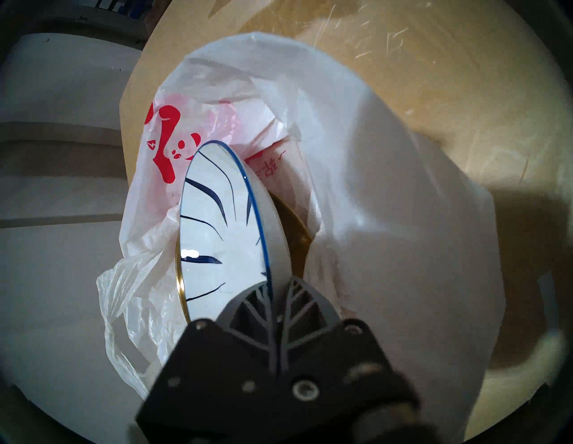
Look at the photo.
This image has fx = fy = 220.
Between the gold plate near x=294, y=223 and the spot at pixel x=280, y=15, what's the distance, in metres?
roughly 0.212 m
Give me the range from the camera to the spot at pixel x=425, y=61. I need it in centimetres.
roughly 12.1 cm
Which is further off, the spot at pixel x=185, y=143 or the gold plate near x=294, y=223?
the spot at pixel x=185, y=143
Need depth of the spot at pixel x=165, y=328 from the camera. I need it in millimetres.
roughly 275 mm
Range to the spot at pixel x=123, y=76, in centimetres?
roughly 179.2 cm
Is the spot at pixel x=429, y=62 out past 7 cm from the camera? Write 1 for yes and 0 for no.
1
